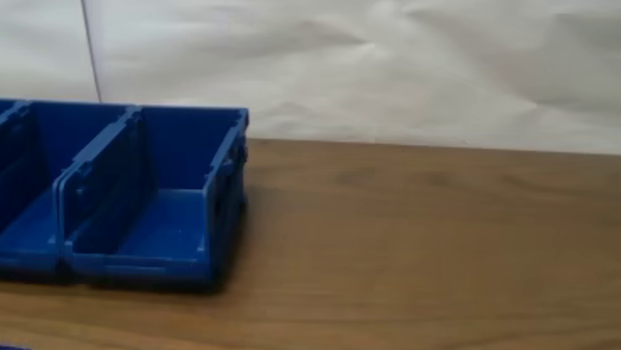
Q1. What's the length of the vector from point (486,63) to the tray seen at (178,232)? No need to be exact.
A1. About 13 inches

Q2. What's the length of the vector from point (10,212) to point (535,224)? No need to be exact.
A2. About 17 inches

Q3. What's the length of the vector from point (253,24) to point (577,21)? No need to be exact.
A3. About 12 inches

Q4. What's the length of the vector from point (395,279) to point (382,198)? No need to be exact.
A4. About 5 inches

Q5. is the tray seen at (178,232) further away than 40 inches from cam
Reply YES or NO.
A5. NO

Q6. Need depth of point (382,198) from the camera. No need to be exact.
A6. About 20 inches

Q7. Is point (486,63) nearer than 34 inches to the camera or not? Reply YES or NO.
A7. YES

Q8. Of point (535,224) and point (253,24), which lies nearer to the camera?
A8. Point (535,224)

